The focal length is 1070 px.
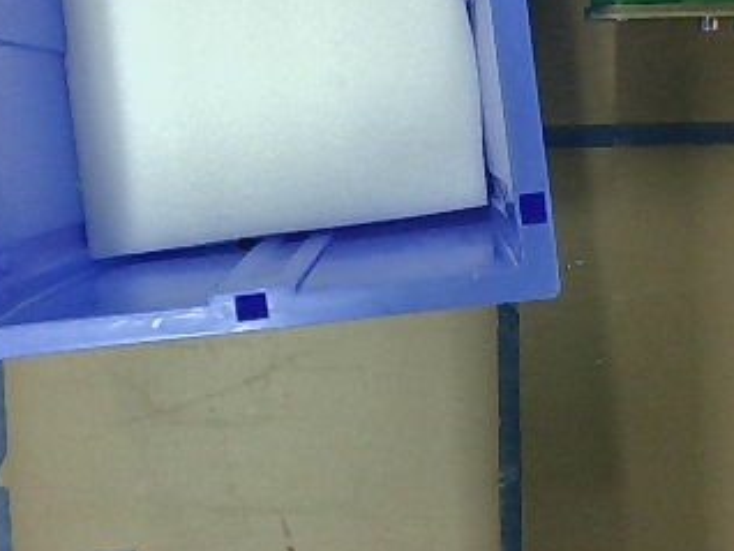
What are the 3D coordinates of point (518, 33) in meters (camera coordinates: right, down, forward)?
(0.048, -0.076, 0.330)

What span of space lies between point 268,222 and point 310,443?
11.7 centimetres

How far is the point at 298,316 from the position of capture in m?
0.342

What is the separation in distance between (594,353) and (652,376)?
28 mm

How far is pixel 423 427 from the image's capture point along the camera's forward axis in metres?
0.499

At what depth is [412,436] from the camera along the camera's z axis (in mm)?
500

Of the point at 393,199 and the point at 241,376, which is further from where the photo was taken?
the point at 241,376

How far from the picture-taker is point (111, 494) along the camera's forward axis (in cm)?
51.5

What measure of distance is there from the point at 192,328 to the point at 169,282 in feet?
0.200

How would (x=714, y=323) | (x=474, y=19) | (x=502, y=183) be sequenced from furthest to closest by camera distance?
(x=714, y=323) > (x=474, y=19) > (x=502, y=183)

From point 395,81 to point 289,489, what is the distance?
200 millimetres

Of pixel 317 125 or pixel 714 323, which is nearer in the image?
pixel 317 125

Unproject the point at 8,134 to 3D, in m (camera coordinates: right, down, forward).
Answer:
(-0.130, -0.051, 0.386)

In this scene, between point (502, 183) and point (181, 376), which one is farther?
point (181, 376)

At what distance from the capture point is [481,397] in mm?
494

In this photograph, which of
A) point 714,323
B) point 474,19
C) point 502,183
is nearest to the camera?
point 502,183

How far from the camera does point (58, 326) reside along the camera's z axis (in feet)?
1.163

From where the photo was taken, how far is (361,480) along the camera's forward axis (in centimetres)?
50.5

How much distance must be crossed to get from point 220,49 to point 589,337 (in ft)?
0.683

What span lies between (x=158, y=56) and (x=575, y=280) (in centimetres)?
20.8

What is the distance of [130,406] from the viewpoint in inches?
19.97

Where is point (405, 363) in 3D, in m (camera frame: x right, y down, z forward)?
(0.018, 0.040, 0.494)

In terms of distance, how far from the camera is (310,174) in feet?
1.452
